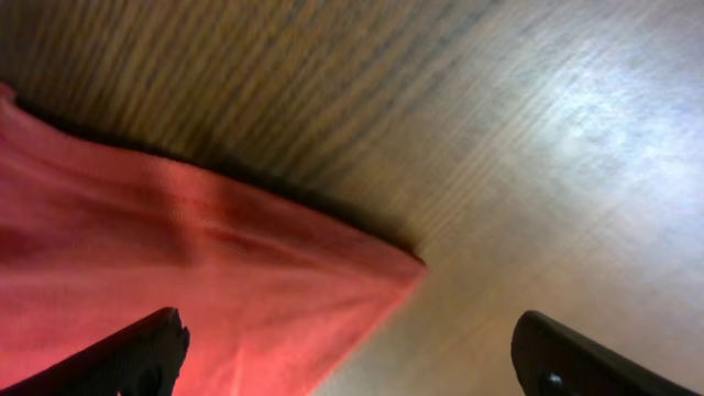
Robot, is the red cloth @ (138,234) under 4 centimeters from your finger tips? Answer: No.
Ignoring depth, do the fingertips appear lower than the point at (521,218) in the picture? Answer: Yes.
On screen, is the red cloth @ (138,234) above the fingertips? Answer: Yes.
